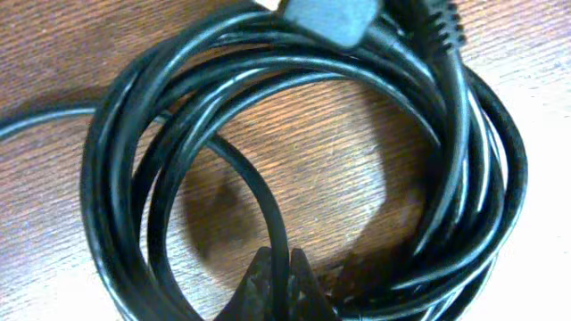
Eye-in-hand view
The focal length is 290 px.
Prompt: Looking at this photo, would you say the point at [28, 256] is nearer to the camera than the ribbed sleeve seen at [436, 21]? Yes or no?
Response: no

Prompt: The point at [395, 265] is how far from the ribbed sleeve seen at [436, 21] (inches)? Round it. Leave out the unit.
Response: 4

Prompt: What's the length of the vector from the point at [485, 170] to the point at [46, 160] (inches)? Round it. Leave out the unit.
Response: 6

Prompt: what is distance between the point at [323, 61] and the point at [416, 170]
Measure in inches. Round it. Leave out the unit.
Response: 2

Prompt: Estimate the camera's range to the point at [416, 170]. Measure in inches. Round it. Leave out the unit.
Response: 4

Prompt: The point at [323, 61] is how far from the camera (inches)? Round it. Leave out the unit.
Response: 4

